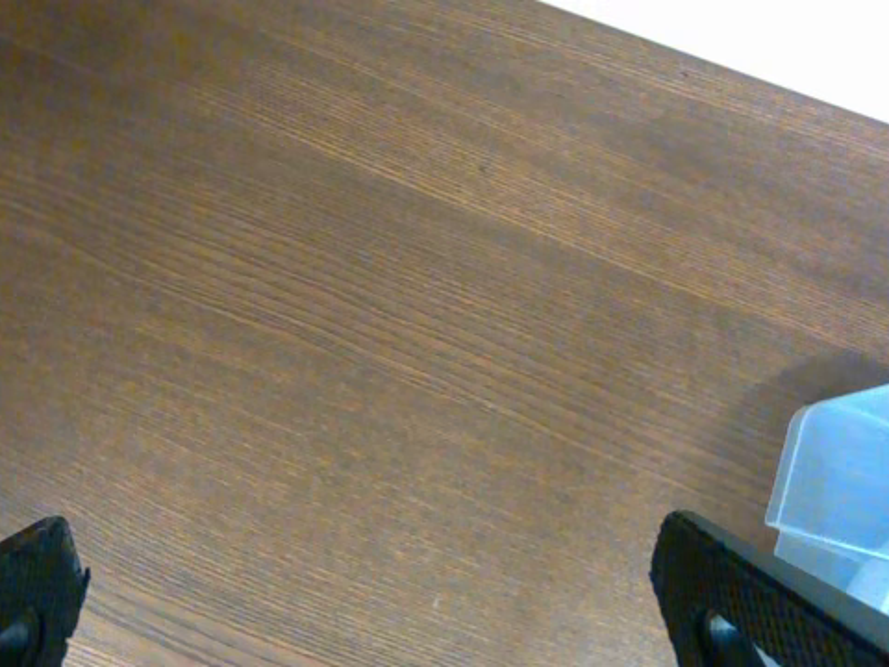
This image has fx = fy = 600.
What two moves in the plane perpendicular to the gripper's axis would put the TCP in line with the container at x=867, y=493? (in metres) It's 0.258 metres to the right and 0.139 metres down in the gripper's frame.
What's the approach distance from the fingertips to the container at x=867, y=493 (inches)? The container at x=867, y=493 is 6.8 inches ahead.
